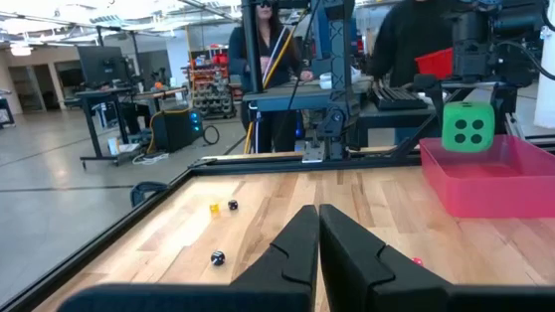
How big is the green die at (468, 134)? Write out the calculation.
Real span: about 8.8 cm
Opposite edges: (468, 102), (468, 152)
Apparent span = 152 - 102 = 50 px
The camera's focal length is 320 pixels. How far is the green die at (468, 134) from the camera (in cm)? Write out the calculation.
Distance from the camera = focal length * real span / apparent span = 320 * 8.8 / 50 = 56.3 cm
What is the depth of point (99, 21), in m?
5.148
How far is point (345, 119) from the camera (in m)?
0.717
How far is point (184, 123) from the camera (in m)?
4.485
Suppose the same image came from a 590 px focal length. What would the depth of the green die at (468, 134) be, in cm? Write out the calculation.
Distance from the camera = focal length * real span / apparent span = 590 * 8.8 / 50 = 103.8 cm
